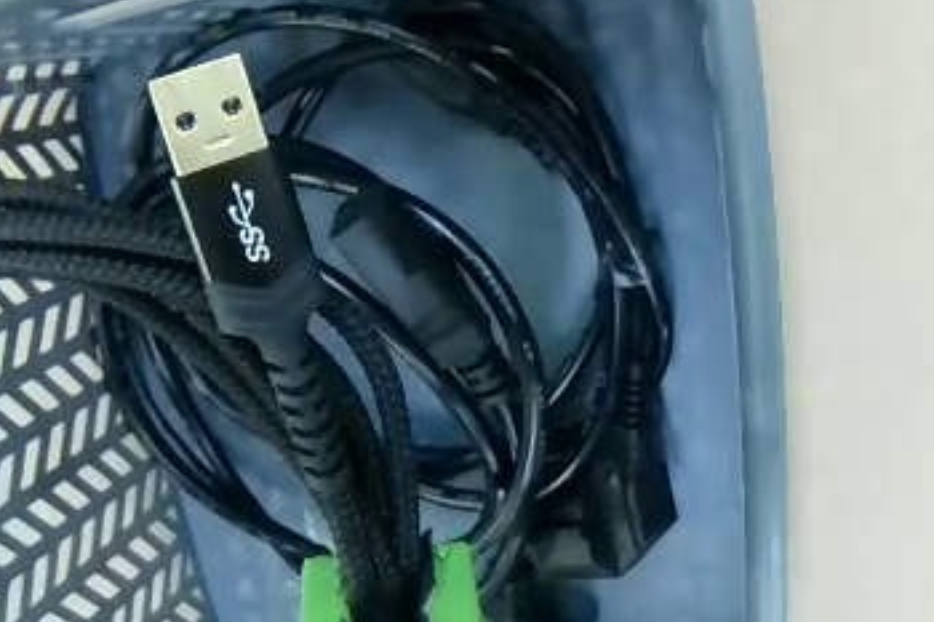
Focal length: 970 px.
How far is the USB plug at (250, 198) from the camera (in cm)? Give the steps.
Real size ≈ 1.4 cm
Opposite edges: (184, 221), (292, 185)
Size in the image = √((292 - 184)² + (221 - 185)²) = 114 px
Distance from the camera = focal length × real size / size in the image = 970 × 1.4 / 114 = 11.9 cm
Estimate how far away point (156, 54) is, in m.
0.29
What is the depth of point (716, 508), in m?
0.29
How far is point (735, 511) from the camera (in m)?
0.29
